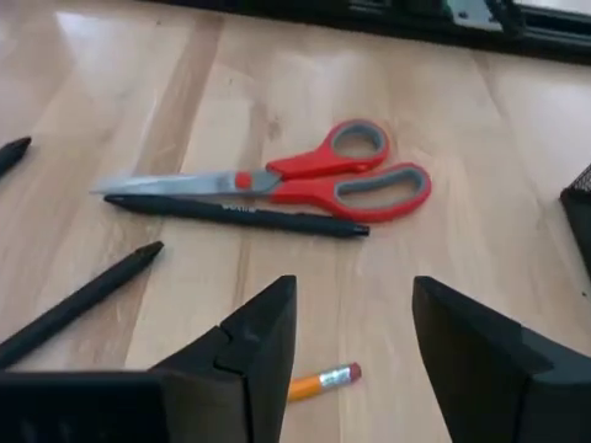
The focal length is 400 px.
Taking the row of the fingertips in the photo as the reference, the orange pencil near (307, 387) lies below it.
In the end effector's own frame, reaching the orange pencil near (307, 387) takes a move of 1.4 centimetres left, 7.3 centimetres down and 4.3 centimetres forward.
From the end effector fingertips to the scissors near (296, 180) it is 13.9 centimetres.
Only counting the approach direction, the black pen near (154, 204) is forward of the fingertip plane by 10.8 centimetres.
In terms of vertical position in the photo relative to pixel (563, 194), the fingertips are further down.
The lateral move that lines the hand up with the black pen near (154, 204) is 9.8 centimetres left.
